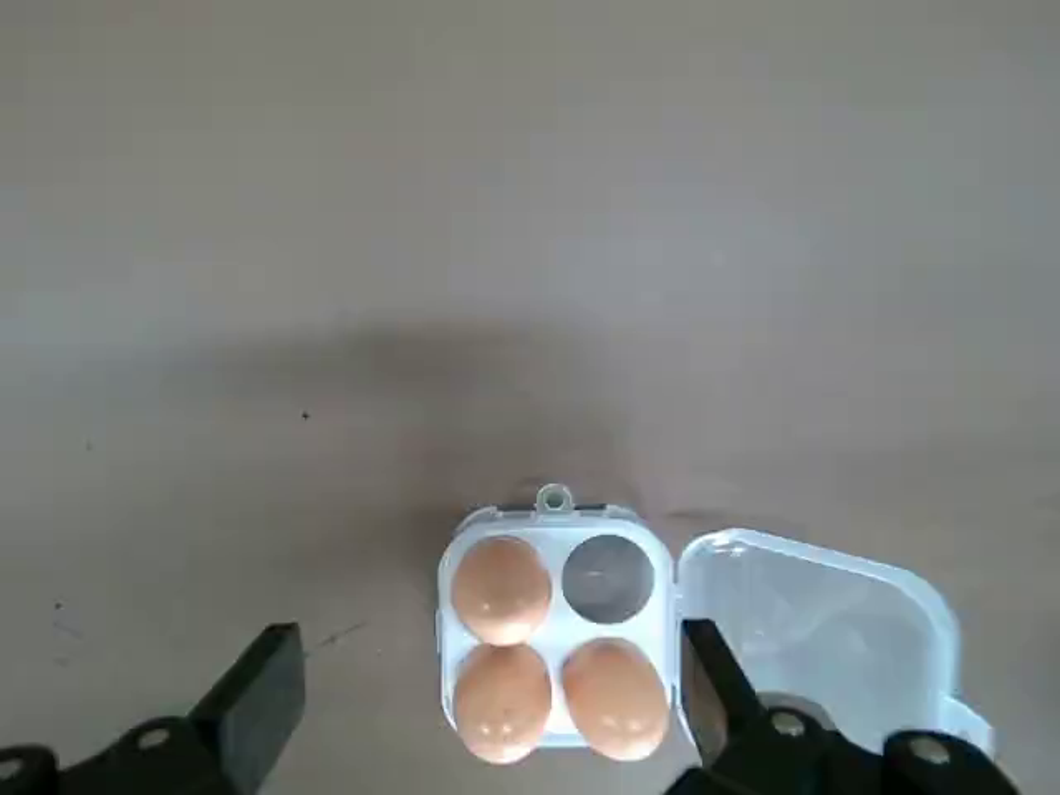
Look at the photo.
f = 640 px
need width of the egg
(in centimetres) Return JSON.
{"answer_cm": 4}
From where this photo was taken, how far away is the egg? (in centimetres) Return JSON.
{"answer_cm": 26}
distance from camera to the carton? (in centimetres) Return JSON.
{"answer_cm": 28}
